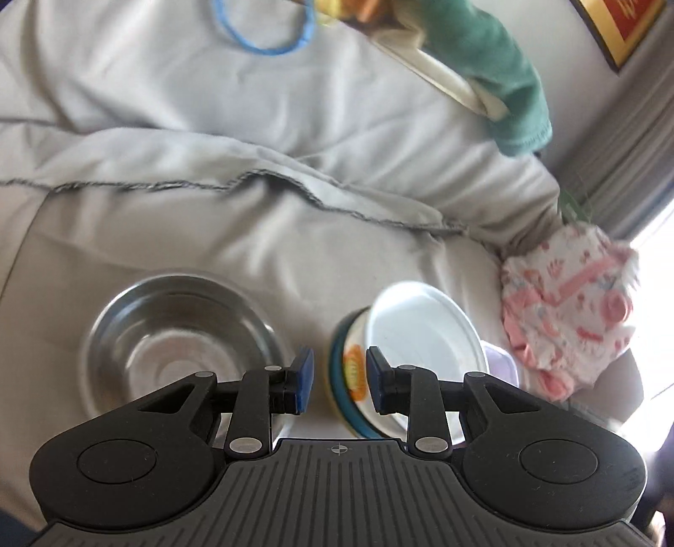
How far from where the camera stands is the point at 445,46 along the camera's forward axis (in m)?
0.376

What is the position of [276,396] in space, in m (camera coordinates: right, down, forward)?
(-0.019, 0.038, 0.094)

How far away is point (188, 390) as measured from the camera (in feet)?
0.274

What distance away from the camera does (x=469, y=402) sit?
8.2cm

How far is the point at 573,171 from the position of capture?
0.872 meters

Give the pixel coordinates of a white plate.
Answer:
[426,333]

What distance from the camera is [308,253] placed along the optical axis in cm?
41.8

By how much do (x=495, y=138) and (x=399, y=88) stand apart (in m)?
0.235

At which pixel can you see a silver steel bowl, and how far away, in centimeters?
(177, 337), 26.0 centimeters

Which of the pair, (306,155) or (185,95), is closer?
(185,95)

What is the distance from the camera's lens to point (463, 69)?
0.412 meters

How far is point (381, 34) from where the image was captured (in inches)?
14.89

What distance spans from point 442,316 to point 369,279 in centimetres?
17.7

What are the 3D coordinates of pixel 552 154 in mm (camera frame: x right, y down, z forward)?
(807, -462, 906)

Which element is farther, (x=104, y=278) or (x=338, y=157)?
(x=338, y=157)

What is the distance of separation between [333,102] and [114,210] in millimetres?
357

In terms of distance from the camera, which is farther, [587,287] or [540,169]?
[540,169]

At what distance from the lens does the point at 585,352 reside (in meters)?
0.521

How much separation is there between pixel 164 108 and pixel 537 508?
0.538 metres
